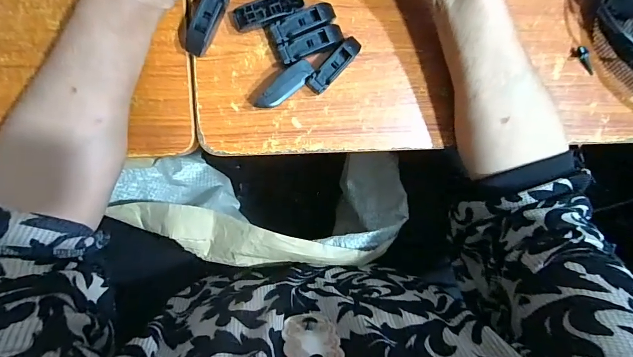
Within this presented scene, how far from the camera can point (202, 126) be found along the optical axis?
29.5cm

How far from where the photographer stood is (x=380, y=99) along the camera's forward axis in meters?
0.32

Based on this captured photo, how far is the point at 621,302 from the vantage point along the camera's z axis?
0.21 m

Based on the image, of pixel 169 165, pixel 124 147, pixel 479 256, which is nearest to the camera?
pixel 124 147

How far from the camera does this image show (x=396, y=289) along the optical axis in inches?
11.82

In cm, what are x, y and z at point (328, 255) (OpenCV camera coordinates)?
(1.2, 7.4, 34.4)

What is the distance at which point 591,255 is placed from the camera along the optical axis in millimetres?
236

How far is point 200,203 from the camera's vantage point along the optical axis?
0.45m

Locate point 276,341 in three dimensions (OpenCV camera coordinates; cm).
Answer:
(-2.8, 11.4, 25.2)

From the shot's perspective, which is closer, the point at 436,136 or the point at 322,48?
the point at 322,48

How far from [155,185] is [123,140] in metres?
0.15

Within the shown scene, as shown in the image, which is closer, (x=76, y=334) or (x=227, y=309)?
(x=76, y=334)

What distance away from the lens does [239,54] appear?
295 millimetres

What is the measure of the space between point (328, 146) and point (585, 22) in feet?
0.90

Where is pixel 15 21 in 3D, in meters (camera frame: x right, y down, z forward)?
(-0.230, -0.120, 0.278)

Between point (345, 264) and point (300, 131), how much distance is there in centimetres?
13.8

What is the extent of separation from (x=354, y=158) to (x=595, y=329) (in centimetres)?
28.6

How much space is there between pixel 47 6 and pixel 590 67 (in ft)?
1.55

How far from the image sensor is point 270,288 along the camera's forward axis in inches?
12.10

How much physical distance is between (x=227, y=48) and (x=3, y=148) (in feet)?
0.55

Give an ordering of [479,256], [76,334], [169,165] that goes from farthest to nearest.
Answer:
1. [169,165]
2. [479,256]
3. [76,334]

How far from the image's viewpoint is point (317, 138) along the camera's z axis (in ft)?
1.02

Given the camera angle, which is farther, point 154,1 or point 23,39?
point 23,39
